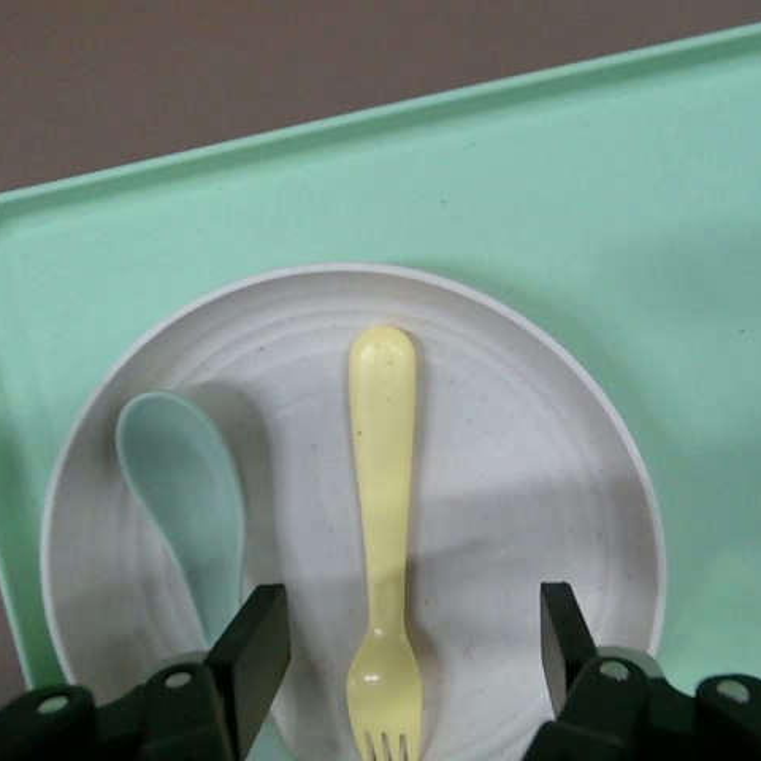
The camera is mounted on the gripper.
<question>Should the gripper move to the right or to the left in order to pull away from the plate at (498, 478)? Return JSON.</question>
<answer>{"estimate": "left"}</answer>
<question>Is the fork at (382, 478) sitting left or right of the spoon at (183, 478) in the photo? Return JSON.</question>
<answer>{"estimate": "right"}</answer>
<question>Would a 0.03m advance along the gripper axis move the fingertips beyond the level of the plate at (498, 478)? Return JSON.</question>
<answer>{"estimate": false}</answer>
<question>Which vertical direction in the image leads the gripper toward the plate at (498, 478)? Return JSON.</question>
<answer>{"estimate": "up"}</answer>
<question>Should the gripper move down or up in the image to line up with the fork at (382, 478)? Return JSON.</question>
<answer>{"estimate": "up"}</answer>
